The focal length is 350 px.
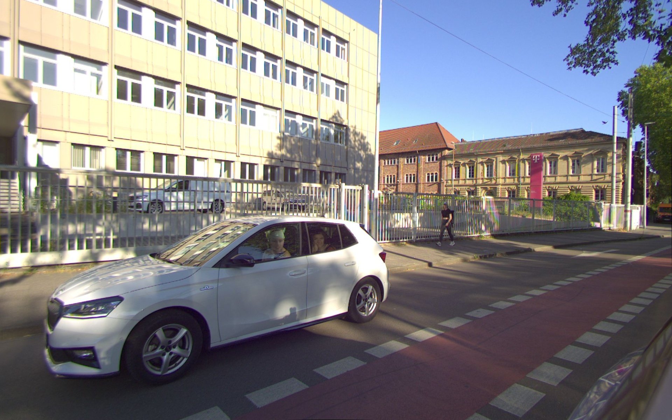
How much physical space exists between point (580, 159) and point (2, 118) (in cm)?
6459

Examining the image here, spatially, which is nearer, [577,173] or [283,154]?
[283,154]

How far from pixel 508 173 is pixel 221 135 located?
4448cm

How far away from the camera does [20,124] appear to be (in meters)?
18.3

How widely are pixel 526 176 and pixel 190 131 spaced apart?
156 feet

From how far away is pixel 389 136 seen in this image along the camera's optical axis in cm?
7352

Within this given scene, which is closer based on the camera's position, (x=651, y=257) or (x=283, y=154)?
(x=651, y=257)

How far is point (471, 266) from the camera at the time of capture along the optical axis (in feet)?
30.2

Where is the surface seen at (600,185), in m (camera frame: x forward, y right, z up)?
(45.88, 35.51, 2.62)

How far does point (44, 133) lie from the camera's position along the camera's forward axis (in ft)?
67.2

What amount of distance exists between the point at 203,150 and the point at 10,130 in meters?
11.2

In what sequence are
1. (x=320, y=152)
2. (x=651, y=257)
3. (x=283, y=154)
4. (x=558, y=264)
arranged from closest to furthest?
(x=558, y=264) → (x=651, y=257) → (x=283, y=154) → (x=320, y=152)

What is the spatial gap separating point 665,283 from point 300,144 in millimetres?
30104

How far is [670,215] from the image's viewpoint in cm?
4159

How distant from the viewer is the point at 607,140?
149 feet

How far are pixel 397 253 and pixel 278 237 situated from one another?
6.93 metres

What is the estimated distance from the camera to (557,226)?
20797 millimetres

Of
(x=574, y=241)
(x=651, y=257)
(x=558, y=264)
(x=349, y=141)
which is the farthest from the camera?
(x=349, y=141)

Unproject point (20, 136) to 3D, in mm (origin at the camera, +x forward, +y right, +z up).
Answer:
(18301, -16400, 3516)

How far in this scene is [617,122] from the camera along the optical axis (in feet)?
116

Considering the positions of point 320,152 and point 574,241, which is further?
point 320,152

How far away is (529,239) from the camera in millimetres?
16206

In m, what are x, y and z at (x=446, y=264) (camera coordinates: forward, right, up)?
(9.80, 3.24, -1.57)
